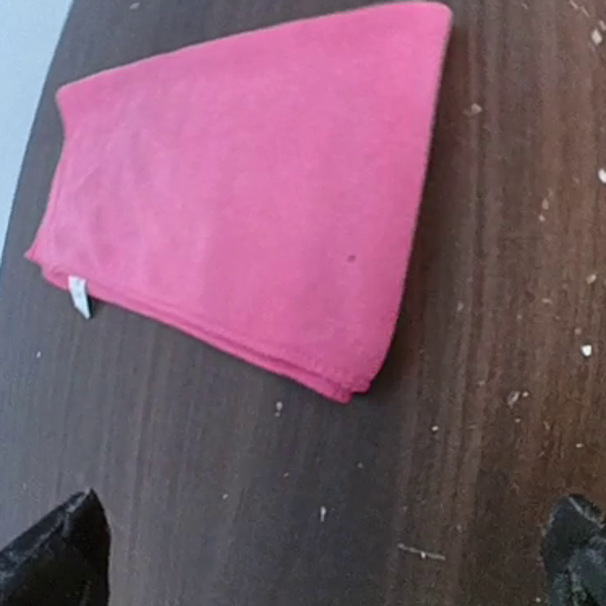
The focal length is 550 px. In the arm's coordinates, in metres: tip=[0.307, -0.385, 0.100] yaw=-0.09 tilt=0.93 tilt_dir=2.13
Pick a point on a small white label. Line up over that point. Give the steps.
Small white label: at (76, 284)
Where the gripper would land: (501, 473)
Gap right in the picture ~ -0.264 m
Gap up in the picture ~ 0.093 m
Picture right, in the arm's axes = (cos(yaw), sin(yaw)) = (cos(-0.09), sin(-0.09)) = (0.996, -0.090)
Picture up, in the arm's axes = (-sin(yaw), cos(yaw)) = (0.090, 0.996)
Move = gap right * picture right + gap up * picture up = -0.264 * (0.996, -0.090) + 0.093 * (0.090, 0.996) = (-0.255, 0.116) m
Goal = tip + move = (0.307, -0.385) + (-0.255, 0.116) = (0.052, -0.269) m
Distance to move = sqrt((-0.255)**2 + 0.116**2) = 0.280 m
Lined up to begin with (within 0.02 m)? 0.280 >= 0.02, so no
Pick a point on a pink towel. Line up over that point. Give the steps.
Pink towel: at (235, 193)
Where the gripper would land: (501, 473)
Gap right in the picture ~ -0.107 m
Gap up in the picture ~ 0.114 m
Picture right, in the arm's axes = (cos(yaw), sin(yaw)) = (cos(-0.09), sin(-0.09)) = (0.996, -0.090)
Picture up, in the arm's axes = (-sin(yaw), cos(yaw)) = (0.090, 0.996)
Move = gap right * picture right + gap up * picture up = -0.107 * (0.996, -0.090) + 0.114 * (0.090, 0.996) = (-0.096, 0.123) m
Goal = tip + move = (0.307, -0.385) + (-0.096, 0.123) = (0.211, -0.262) m
Distance to move = sqrt((-0.096)**2 + 0.123**2) = 0.156 m
Lined up to begin with (within 0.02 m)? 0.156 >= 0.02, so no
